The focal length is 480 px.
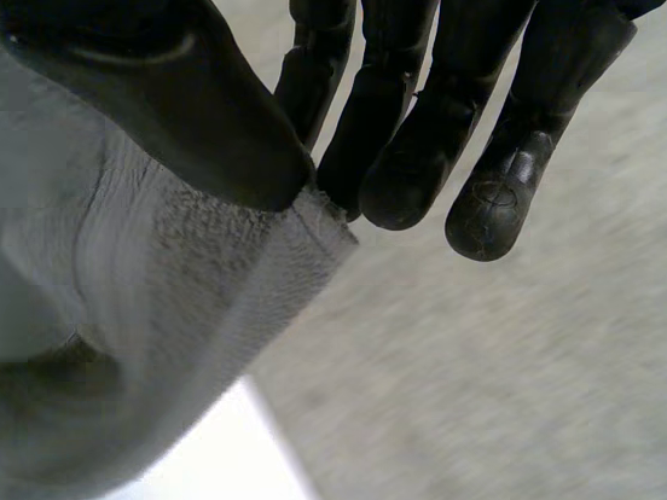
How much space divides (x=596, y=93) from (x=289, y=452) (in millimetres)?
627

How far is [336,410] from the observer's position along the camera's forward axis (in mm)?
645

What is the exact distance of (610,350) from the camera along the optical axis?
55.9 cm

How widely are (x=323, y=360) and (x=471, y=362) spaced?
0.200 metres

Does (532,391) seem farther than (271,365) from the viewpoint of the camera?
No

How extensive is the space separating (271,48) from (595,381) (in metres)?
0.671

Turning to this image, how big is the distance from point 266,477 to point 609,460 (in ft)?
1.324

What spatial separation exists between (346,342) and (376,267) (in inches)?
4.40

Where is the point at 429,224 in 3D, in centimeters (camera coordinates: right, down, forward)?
(13.1, -3.5, 65.0)

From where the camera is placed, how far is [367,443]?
62.5cm

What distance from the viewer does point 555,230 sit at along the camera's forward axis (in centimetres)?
60.0

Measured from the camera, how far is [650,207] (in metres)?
0.572

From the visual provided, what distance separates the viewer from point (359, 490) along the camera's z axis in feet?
2.024

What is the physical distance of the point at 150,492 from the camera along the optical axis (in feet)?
1.371

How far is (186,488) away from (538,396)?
41.3 cm

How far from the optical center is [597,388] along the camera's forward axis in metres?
0.556

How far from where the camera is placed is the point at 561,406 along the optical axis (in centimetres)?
56.4

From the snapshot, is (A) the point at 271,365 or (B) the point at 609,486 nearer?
(B) the point at 609,486

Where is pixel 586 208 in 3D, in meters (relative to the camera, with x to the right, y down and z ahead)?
(0.316, -0.052, 0.593)

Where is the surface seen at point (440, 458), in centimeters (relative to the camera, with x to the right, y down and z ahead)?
(13.6, 26.4, 59.5)
